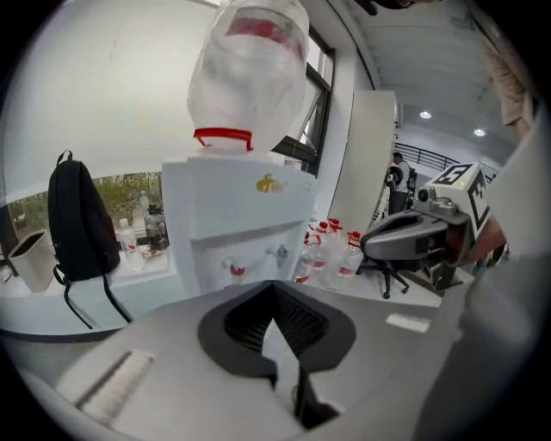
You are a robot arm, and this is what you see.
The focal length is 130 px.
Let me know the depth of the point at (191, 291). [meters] About 0.190 m.
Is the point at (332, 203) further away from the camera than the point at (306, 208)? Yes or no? Yes.
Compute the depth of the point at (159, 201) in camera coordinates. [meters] About 0.649 m.
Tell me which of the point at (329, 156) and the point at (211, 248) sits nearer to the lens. The point at (211, 248).
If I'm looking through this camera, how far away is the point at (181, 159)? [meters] About 0.120 m.
